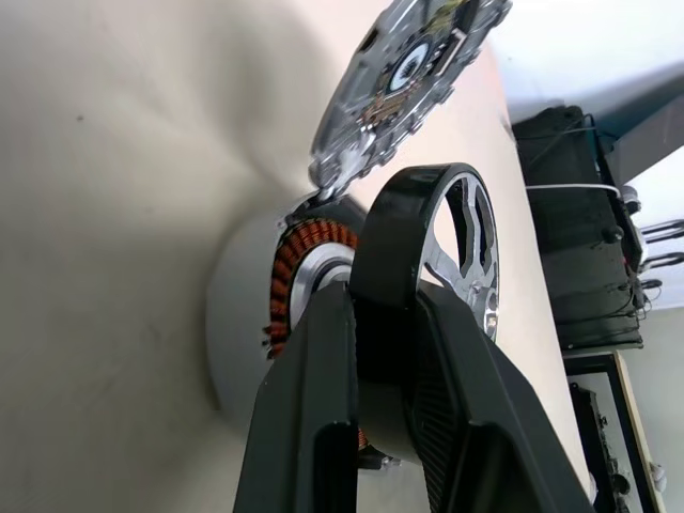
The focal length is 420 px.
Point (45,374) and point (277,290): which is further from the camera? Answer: point (277,290)
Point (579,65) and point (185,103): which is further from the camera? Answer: point (579,65)
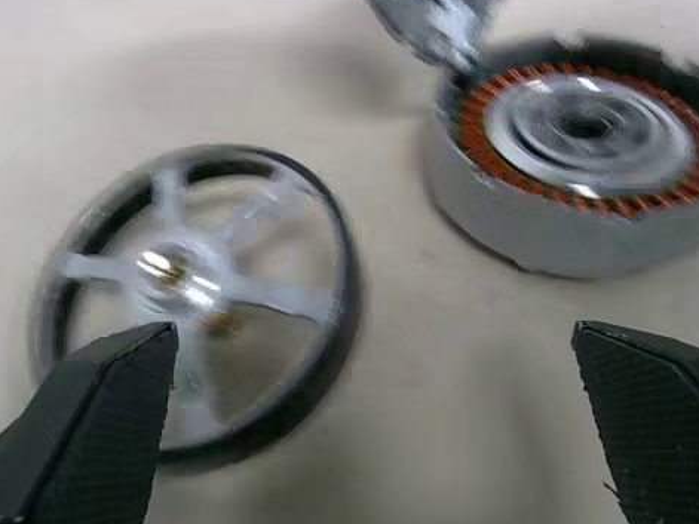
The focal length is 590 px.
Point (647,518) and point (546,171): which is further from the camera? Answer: point (546,171)
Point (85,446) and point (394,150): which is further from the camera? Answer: point (394,150)
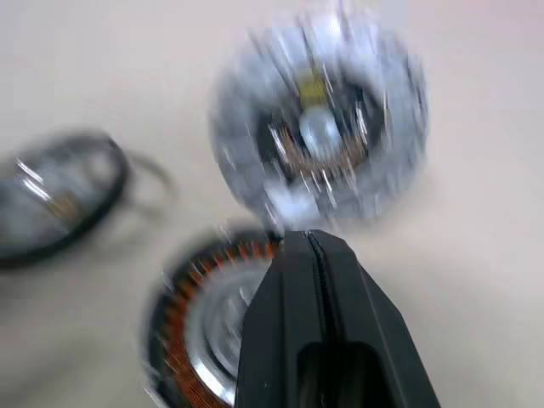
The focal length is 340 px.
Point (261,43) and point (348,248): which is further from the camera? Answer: point (261,43)
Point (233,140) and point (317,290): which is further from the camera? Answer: point (233,140)
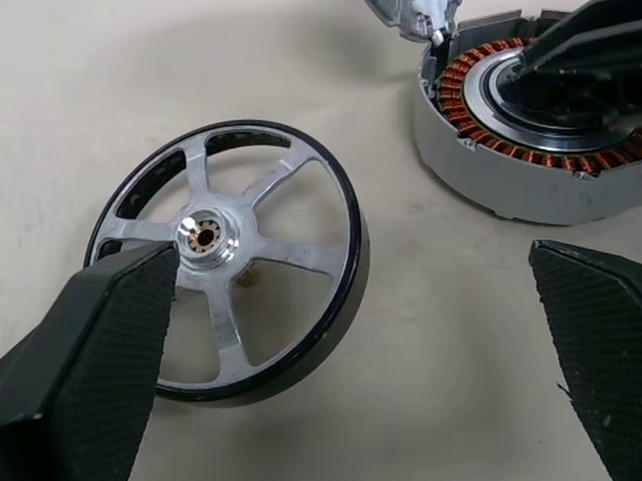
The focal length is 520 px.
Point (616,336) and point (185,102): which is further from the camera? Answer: point (185,102)
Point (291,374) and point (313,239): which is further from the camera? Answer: point (313,239)
